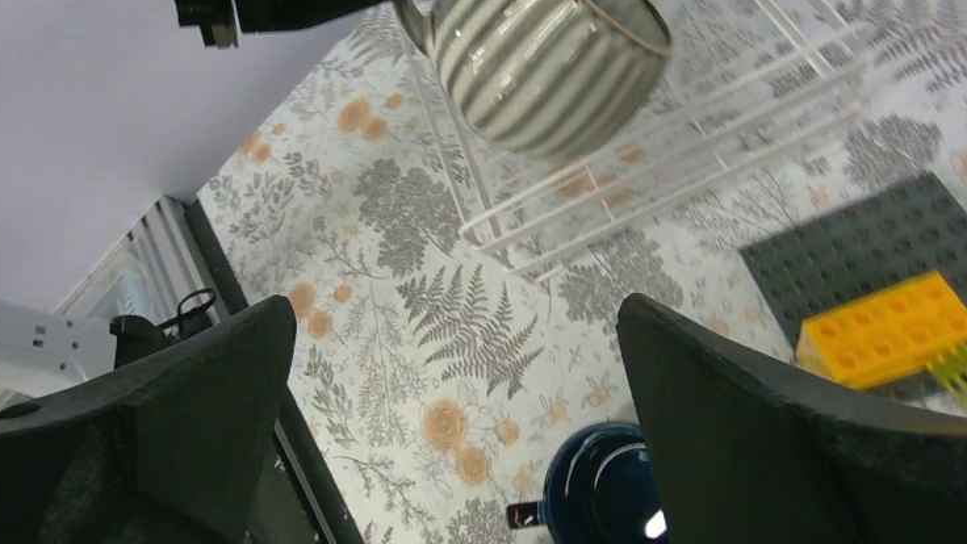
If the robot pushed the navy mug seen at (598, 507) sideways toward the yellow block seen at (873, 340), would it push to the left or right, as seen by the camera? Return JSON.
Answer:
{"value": "right"}
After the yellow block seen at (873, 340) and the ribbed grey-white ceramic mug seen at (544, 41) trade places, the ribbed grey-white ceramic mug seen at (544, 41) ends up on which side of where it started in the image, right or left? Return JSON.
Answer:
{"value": "right"}
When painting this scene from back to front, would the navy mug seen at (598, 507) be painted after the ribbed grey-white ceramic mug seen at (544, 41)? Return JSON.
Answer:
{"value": "no"}
